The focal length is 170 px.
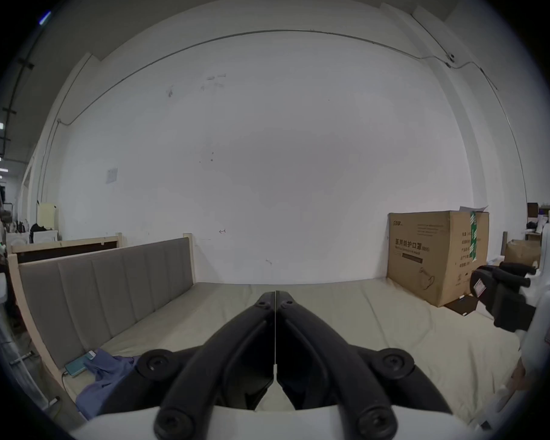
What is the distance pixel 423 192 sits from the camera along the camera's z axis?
1.135 m

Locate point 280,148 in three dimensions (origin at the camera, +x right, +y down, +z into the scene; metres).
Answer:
(0.039, -0.521, 1.190)

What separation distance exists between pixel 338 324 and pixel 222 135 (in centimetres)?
143.9

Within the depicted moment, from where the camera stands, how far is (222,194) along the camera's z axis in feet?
3.954

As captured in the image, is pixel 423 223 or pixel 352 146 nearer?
pixel 423 223

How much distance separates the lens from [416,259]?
80.1 cm

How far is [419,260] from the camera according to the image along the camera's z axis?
0.772 metres

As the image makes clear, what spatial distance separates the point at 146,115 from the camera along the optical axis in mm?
1247

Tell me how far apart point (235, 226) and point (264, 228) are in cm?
21.1

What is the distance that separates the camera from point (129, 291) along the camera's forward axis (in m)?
0.536

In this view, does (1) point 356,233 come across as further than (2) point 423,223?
Yes

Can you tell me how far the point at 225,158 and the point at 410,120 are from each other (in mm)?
1758

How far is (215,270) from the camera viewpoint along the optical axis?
3.949ft

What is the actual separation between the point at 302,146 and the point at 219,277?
1.149 m

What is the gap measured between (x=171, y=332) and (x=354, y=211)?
130.9 centimetres

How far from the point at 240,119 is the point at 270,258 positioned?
1.103m

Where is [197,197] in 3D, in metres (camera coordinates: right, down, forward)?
(-0.587, -0.172, 1.213)

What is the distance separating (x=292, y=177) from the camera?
118.6 cm

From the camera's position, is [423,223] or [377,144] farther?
[377,144]

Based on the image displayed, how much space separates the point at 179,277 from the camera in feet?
3.172

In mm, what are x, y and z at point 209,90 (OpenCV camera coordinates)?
(-599, -1201, 1218)
